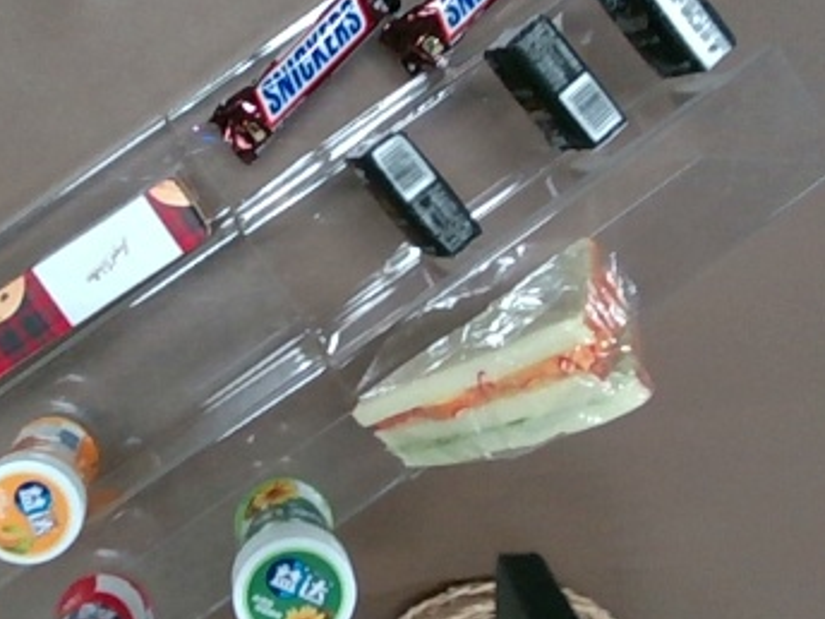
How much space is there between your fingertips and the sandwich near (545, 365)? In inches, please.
10.7 in
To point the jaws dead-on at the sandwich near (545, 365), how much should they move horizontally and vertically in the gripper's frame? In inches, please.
4.7 in right and 1.2 in down
